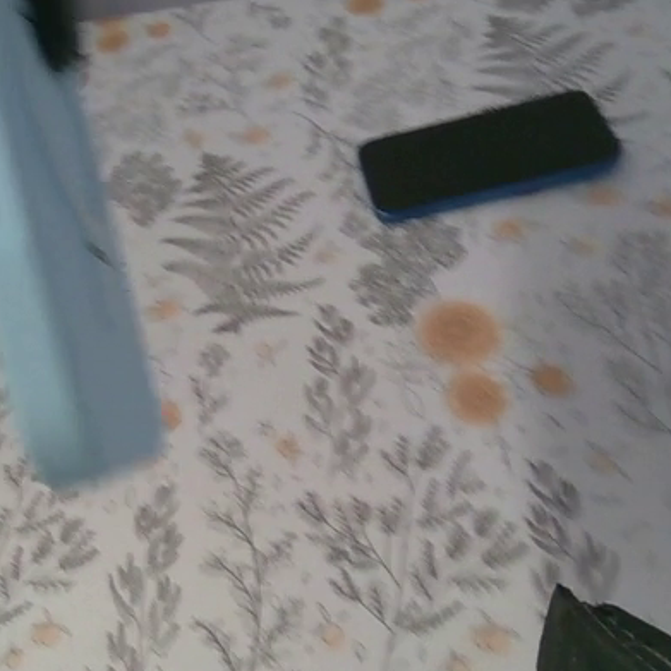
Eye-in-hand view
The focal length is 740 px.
longest dimension the dark phone near (510, 151)
A rough figure will do. Don't use digits.
one hundred forty-eight millimetres

camera to the pale blue phone case near (19, 163) distance pls
A rough figure will do. Don't use digits.
one hundred nineteen millimetres

Next, the distance between the dark phone near (510, 151) and the pale blue phone case near (19, 163). A rough figure will do. Don't use digits.
three hundred ninety-eight millimetres

